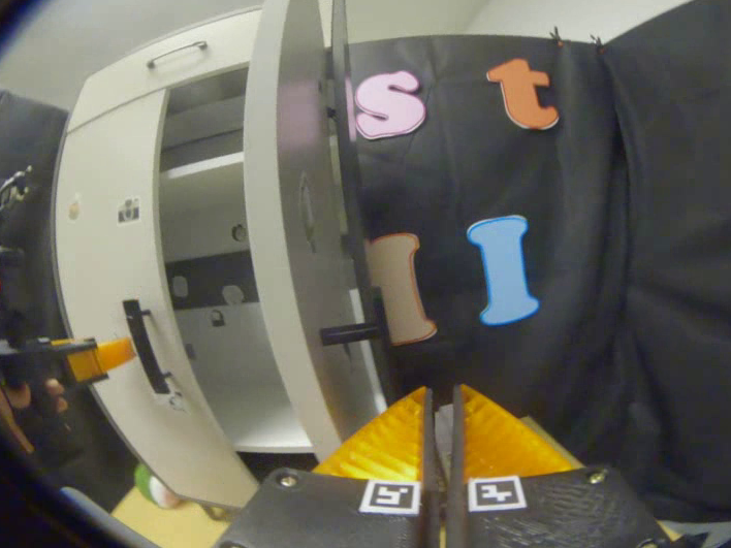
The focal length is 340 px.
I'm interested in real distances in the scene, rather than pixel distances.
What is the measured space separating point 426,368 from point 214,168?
0.723 metres

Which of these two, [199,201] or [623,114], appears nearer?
[199,201]

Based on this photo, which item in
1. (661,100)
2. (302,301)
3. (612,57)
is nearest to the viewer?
(302,301)

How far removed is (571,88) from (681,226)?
53.0cm

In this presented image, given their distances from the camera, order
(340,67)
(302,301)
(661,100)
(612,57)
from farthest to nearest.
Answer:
(612,57) → (661,100) → (340,67) → (302,301)

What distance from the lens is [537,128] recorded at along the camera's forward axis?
26.91 inches

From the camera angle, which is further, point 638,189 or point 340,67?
point 638,189

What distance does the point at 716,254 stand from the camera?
1.323ft

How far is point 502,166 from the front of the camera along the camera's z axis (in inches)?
28.37

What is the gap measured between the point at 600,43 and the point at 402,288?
3.553ft

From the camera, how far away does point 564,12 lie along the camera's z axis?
705 mm

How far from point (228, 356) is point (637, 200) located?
1.092 m

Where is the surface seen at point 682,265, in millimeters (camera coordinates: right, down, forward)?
(738, -7, 511)

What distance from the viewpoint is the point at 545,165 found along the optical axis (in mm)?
709

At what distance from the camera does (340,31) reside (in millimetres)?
328

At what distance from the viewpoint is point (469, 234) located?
757mm

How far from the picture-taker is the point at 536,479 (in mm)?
61

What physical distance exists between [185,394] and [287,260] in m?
0.377

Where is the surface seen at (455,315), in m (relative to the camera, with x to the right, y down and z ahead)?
(0.223, 0.120, 0.797)

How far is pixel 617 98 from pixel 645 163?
25.5 centimetres

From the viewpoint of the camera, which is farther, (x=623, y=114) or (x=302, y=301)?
(x=623, y=114)

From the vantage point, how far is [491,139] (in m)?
0.711

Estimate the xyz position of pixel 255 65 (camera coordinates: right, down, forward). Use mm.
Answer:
(-61, -109, 124)
